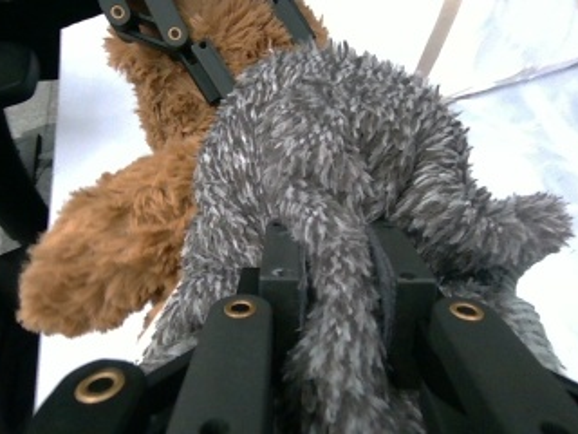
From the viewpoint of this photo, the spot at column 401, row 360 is 7.5 cm away.
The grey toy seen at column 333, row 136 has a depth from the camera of 9.6 cm.
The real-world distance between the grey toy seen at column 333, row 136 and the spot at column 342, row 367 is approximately 5.4 cm.
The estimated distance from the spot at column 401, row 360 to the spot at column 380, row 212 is 3.6 cm.
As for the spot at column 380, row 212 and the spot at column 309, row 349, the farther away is the spot at column 380, row 212.
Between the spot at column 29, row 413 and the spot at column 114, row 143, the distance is 22.5 cm.
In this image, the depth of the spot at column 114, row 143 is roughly 34.6 cm.
